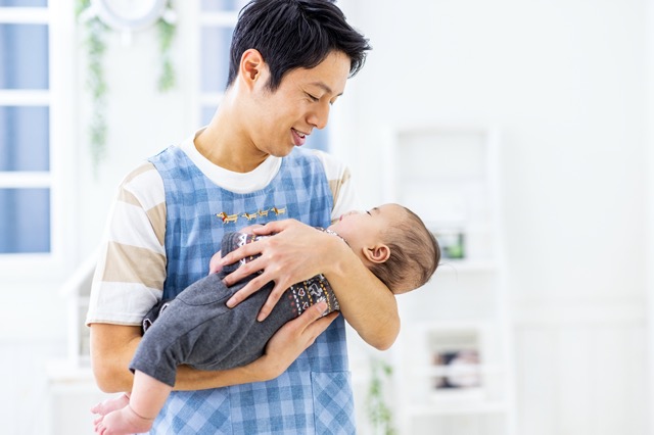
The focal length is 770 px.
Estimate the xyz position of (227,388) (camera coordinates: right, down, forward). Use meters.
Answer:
(-0.19, 0.32, 1.43)

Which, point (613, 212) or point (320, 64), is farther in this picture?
point (613, 212)

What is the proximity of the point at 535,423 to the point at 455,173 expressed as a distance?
4.11 feet

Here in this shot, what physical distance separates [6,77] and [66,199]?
0.64 m

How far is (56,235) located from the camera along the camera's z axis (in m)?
3.36

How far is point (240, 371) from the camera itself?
1365 millimetres

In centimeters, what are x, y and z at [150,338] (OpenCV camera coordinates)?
(-29, 20, 127)

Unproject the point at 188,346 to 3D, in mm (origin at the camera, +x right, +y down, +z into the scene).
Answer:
(-233, 217, 1285)

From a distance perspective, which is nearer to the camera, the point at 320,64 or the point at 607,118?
the point at 320,64

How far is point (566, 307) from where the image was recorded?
11.9 feet

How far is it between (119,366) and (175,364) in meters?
0.12

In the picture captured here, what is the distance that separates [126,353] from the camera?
1344 millimetres

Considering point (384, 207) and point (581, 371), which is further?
point (581, 371)

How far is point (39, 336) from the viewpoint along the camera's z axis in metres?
3.34

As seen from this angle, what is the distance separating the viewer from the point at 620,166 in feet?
12.0

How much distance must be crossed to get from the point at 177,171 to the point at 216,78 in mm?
2168

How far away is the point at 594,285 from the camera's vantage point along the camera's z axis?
12.0 feet

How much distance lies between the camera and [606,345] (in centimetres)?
363

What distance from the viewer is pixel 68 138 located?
11.0 ft

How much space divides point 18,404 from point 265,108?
8.09 ft

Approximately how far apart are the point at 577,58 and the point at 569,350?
1.39 metres
